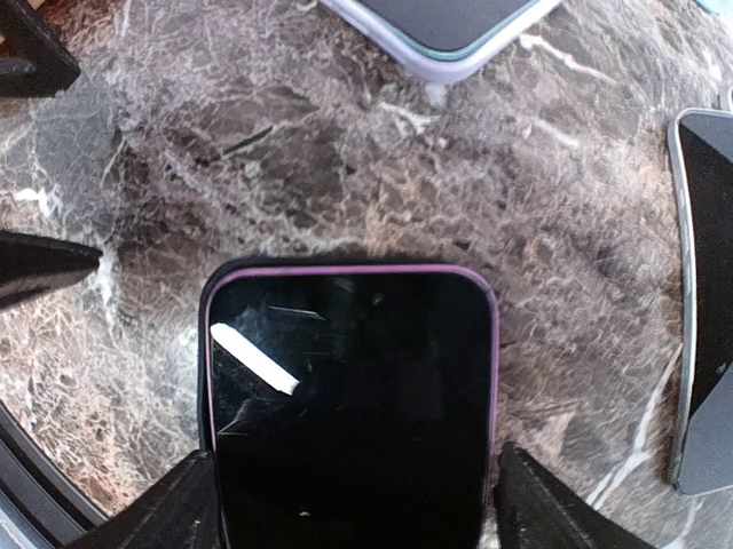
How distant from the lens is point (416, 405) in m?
0.10

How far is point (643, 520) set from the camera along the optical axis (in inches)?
4.08

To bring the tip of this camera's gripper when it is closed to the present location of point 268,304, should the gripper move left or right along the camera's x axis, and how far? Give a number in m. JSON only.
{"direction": "left", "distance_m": 0.022}

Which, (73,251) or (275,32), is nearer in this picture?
(73,251)

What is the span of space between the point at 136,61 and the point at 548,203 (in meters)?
0.15

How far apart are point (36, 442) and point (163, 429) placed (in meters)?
0.07

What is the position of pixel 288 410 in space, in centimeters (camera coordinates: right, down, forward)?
(-1.7, 3.4, 9.5)

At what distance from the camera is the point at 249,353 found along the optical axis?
0.313 ft

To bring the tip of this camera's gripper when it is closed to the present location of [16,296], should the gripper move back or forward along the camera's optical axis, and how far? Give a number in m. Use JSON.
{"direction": "back", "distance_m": 0.025}

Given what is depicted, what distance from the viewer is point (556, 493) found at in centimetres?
6.6

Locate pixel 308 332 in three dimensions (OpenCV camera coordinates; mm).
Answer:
(-12, 14, 96)

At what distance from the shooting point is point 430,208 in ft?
0.36

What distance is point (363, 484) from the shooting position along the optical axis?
0.10 m

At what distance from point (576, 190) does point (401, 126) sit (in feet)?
0.19

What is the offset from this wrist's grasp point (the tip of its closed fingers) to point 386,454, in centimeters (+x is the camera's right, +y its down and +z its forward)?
(0.8, -0.4, 0.3)

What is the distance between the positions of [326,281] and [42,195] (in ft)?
0.39

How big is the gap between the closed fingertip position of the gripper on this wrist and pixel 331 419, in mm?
17

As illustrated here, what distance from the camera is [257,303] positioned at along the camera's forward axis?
0.315 feet

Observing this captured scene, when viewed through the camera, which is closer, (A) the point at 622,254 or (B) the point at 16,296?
(B) the point at 16,296

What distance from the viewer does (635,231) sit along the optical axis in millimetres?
108

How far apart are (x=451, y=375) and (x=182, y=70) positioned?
13.0cm

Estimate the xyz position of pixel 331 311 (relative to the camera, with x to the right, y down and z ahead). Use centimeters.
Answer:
(-0.6, 0.9, 9.7)

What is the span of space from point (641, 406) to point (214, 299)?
0.462ft

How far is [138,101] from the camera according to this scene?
0.12m

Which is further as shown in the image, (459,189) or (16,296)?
(459,189)
